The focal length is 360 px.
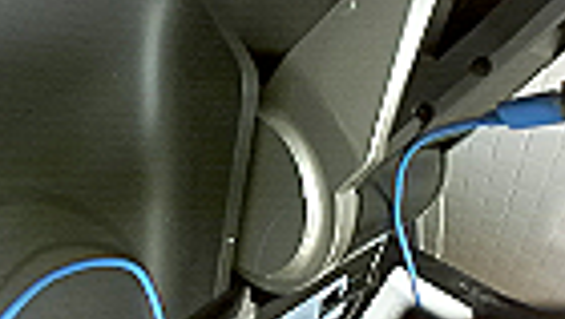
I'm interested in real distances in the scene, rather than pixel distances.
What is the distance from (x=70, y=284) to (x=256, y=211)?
10.4 centimetres

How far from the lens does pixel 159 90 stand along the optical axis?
0.199 metres

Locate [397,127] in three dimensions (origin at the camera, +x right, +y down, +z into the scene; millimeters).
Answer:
(56, -16, 177)

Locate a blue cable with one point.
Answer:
(401, 228)

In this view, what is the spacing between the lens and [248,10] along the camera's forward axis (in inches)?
10.68

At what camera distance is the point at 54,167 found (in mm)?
175

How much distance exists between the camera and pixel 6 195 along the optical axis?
0.164m

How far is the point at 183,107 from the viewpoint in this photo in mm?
202

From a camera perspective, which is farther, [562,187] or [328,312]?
[562,187]

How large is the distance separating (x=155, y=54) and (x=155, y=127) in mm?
39

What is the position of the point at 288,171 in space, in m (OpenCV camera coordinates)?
(0.003, 0.007, 0.196)

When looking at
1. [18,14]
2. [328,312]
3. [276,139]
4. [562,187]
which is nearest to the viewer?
[18,14]

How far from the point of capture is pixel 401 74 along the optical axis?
0.562ft

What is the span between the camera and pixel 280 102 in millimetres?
201

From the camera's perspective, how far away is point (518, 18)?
14.9 cm

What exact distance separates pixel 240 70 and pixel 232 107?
2.0cm

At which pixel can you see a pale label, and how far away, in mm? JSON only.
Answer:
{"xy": [312, 316], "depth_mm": 368}

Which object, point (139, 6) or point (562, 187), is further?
point (562, 187)

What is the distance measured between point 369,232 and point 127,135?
0.151 meters
